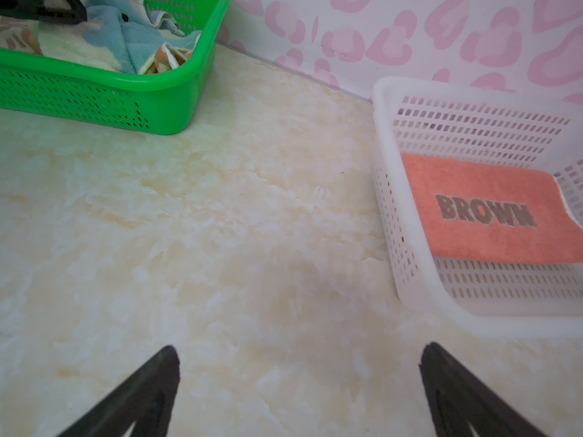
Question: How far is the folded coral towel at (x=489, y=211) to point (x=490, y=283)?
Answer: about 8.9 centimetres

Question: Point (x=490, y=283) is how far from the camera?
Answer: about 28.7 centimetres

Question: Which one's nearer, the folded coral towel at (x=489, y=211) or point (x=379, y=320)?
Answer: point (x=379, y=320)

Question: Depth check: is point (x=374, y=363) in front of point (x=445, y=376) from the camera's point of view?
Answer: no

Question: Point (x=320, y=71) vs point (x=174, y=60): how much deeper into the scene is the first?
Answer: about 19.7 centimetres

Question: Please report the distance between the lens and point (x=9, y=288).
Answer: about 22.6 centimetres

